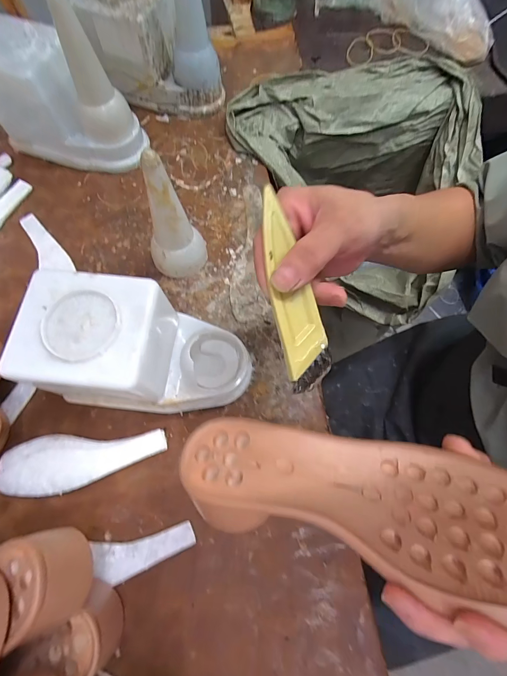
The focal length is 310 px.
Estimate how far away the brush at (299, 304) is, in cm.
20.5
